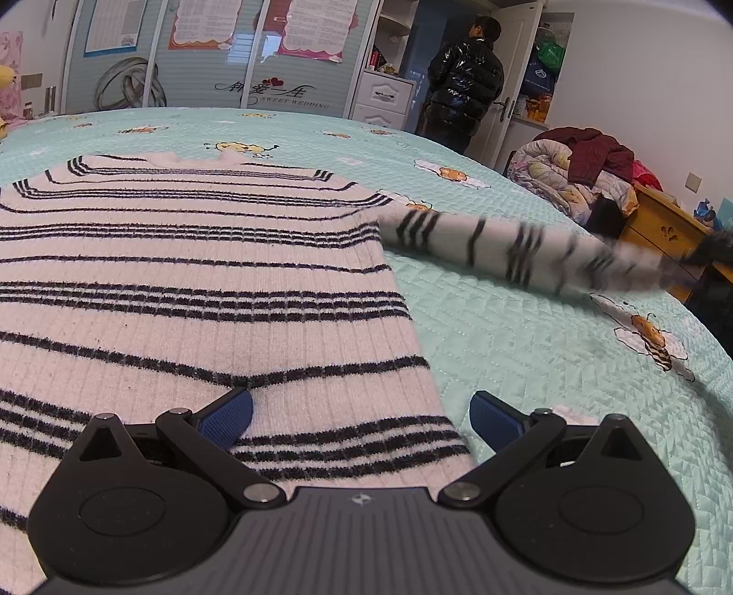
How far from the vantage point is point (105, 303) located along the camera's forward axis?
14.1 cm

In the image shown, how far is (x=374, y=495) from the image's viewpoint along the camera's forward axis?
0.059m

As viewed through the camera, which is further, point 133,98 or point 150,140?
point 133,98

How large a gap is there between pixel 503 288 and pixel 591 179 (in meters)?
1.245

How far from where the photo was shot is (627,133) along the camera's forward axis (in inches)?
51.74

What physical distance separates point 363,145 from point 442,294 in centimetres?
65.2

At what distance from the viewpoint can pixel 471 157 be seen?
2.498 metres

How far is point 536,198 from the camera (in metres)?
0.818

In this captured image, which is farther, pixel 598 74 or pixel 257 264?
pixel 598 74

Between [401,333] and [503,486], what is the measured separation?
127 mm

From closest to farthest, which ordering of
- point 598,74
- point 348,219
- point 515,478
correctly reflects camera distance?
point 515,478
point 348,219
point 598,74

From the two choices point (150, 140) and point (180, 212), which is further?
point (150, 140)

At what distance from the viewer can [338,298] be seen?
0.195m

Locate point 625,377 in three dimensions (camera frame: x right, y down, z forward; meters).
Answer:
(0.219, 0.055, 0.217)

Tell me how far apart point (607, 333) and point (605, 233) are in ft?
3.752

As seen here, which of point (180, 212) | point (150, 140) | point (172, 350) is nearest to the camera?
point (172, 350)

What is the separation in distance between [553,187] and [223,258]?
1.473 m

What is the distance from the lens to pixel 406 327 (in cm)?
18.9

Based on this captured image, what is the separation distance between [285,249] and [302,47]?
213.9cm

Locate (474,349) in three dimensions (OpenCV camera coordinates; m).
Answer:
(0.071, 0.024, 0.203)

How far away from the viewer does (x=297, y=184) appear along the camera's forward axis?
14.13 inches

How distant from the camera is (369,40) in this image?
168.4 centimetres

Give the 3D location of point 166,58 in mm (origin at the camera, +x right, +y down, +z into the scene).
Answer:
(-1202, -1565, 1415)
